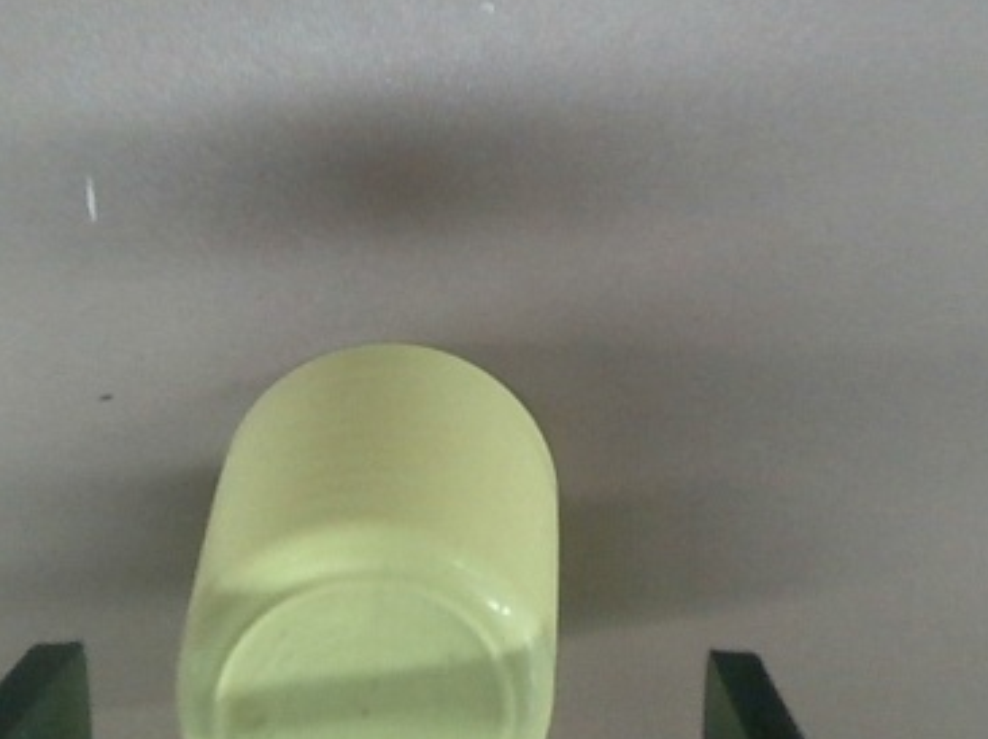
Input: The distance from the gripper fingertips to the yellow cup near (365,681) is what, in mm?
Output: ~14 mm.
